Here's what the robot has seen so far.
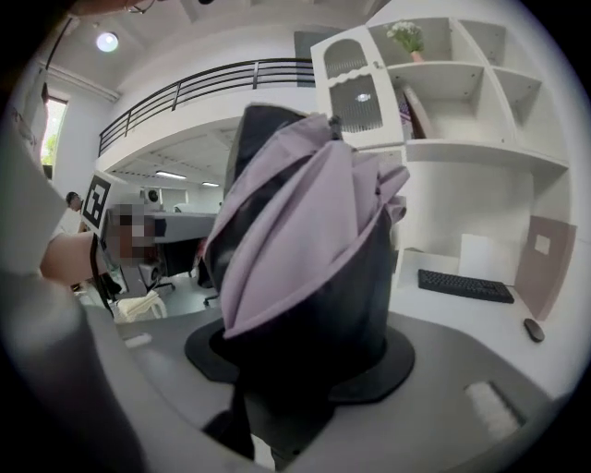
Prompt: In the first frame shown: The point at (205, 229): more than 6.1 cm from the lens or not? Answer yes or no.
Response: yes

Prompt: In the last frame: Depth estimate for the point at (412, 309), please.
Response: ~33.4 cm

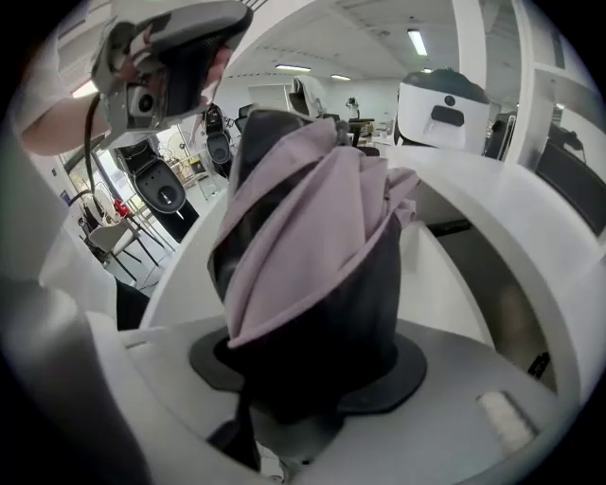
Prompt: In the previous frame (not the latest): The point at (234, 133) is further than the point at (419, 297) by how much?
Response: ~191.4 cm

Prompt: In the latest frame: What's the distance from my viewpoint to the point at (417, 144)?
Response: ~57.3 cm

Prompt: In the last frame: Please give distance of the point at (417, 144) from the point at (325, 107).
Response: ~73.7 cm

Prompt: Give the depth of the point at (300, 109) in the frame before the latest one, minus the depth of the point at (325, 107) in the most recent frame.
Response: 66.0 cm

